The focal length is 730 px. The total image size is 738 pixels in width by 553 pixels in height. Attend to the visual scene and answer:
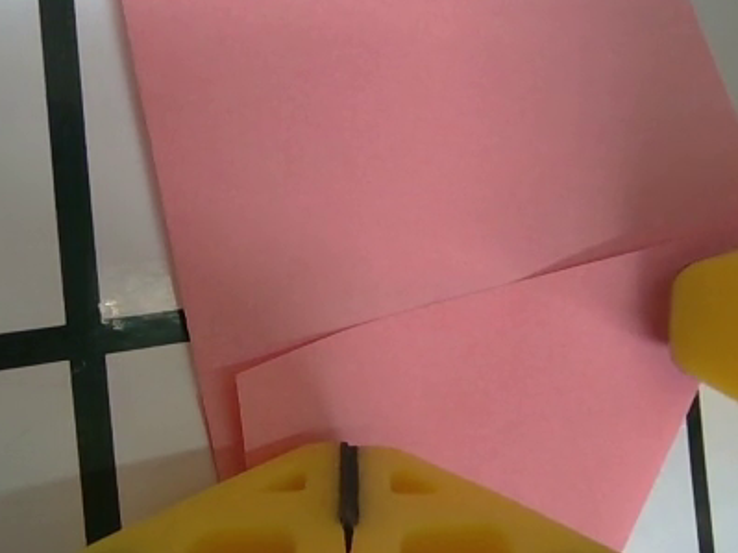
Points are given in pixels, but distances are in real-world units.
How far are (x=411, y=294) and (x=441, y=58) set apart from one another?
0.035 metres

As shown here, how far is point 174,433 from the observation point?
0.089 meters

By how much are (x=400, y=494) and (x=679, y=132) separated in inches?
3.47

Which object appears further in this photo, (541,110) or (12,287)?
(541,110)

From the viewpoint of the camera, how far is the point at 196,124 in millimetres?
89

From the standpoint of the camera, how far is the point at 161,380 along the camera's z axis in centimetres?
8.8

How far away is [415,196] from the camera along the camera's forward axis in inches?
4.12

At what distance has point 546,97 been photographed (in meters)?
0.116

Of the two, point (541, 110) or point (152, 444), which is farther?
point (541, 110)

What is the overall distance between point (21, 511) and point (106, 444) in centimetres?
1.1

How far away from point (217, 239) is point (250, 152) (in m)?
0.012

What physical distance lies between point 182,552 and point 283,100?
0.055 m

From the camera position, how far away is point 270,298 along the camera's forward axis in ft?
0.309

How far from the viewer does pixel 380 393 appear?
0.335 feet

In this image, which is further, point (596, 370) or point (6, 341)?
point (596, 370)

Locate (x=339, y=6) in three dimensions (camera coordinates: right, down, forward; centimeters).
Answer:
(-0.4, -3.7, 9.8)

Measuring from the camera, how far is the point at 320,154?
9.7cm

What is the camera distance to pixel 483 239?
0.110 metres

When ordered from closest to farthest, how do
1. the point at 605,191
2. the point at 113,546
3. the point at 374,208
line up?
the point at 113,546 < the point at 374,208 < the point at 605,191

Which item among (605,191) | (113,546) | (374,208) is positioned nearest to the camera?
(113,546)

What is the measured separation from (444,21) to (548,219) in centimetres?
3.5

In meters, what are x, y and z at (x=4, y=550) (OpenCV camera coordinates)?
(-0.040, 0.030, 0.080)

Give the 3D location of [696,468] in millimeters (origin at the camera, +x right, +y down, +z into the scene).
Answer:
(57, 34, 133)
